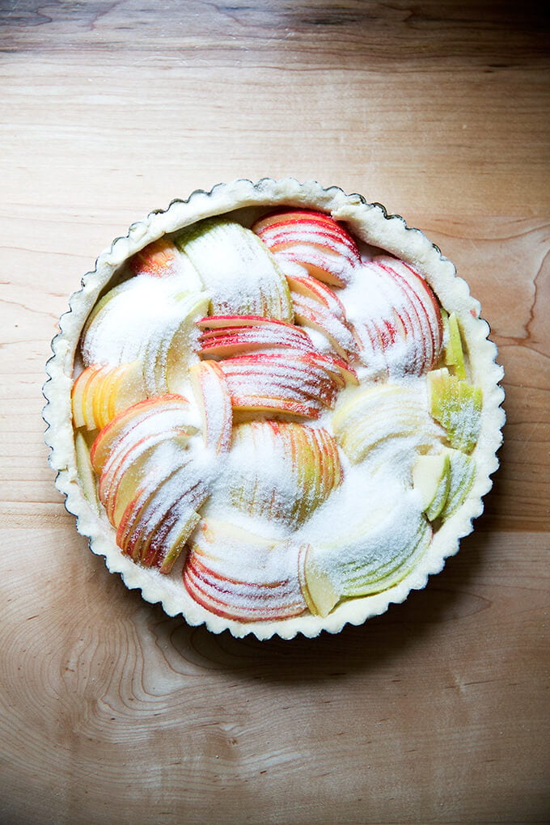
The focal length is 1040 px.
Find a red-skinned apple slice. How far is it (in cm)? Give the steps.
Pixel: (243, 573)
Endpoints: (189, 550), (305, 602)
Size in pixels = √((305 - 189)² + (602 - 550)²) = 127 px
Physical size ≈ 6.8 cm
Depth = focal length · physical size / size in pixels = 1040 · 6.8 / 127 = 55.7 cm
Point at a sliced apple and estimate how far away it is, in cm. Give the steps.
Pixel: (284, 382)
Endpoints: (227, 382), (344, 381)
Size in pixels = √((344 - 227)² + (382 - 381)²) = 117 px
Physical size ≈ 6.3 cm
Depth = focal length · physical size / size in pixels = 1040 · 6.3 / 117 = 56.0 cm
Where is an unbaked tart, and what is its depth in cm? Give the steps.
Pixel: (272, 407)
Endpoints: (111, 248), (440, 569)
Size in pixels = √((440 - 111)² + (569 - 248)²) = 460 px
Physical size ≈ 25.1 cm
Depth = focal length · physical size / size in pixels = 1040 · 25.1 / 460 = 56.7 cm
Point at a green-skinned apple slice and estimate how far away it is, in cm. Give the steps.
Pixel: (366, 556)
Endpoints: (305, 590), (425, 520)
Size in pixels = √((425 - 305)² + (590 - 520)²) = 139 px
Physical size ≈ 7.6 cm
Depth = focal length · physical size / size in pixels = 1040 · 7.6 / 139 = 56.9 cm
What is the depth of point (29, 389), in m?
0.62
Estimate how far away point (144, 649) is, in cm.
61.8
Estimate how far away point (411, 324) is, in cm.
57.4
